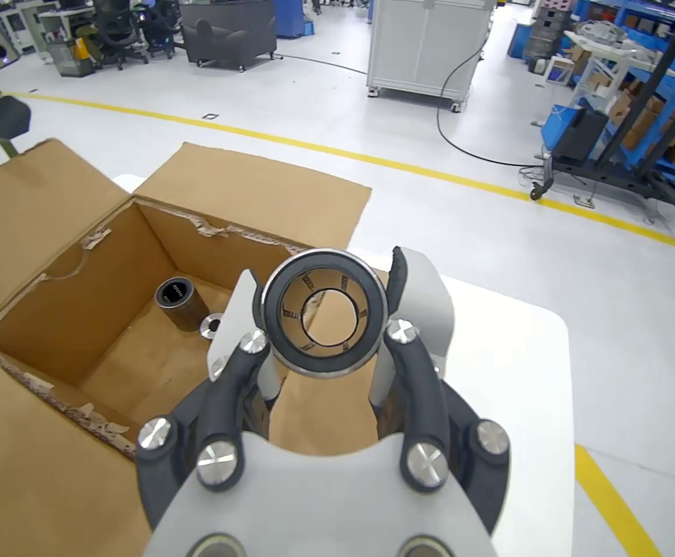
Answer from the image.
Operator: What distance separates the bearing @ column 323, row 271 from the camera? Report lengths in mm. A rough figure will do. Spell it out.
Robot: One hundred twelve millimetres
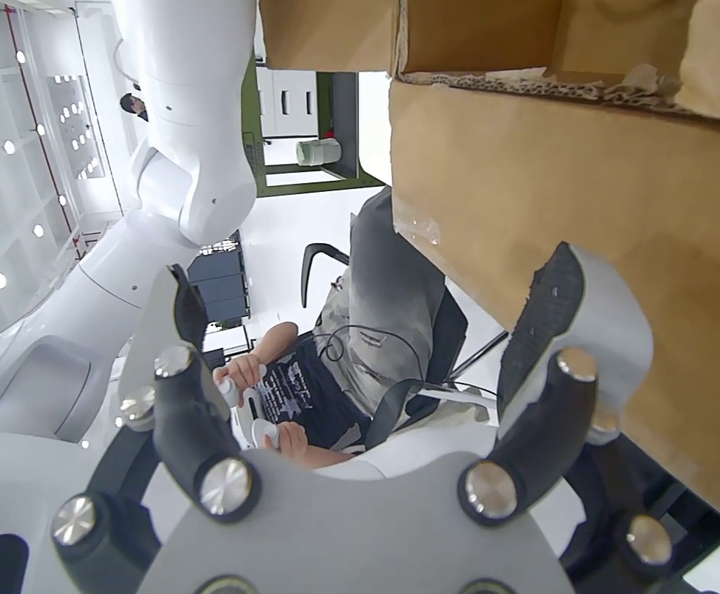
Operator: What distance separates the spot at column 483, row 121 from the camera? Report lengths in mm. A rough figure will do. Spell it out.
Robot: One hundred sixty-five millimetres
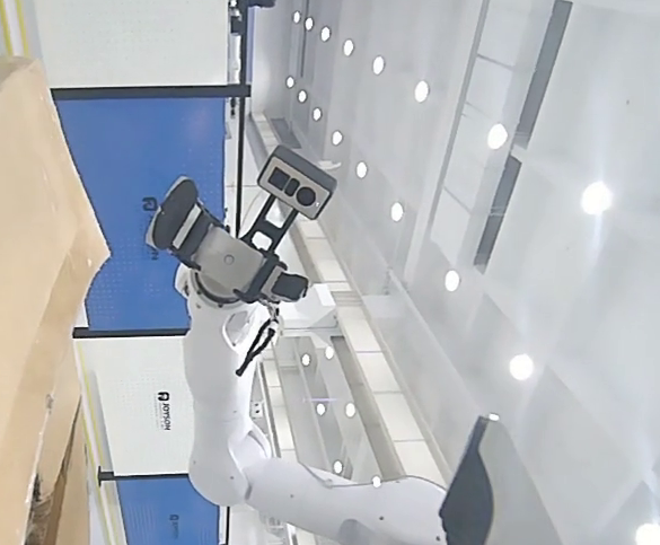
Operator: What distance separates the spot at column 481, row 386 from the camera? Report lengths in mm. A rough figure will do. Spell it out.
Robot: Six thousand four hundred fifty-nine millimetres
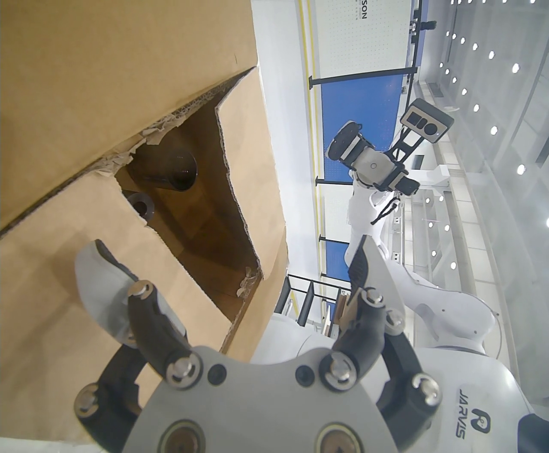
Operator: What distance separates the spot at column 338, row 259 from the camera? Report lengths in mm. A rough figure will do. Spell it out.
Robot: Four thousand seventy-seven millimetres
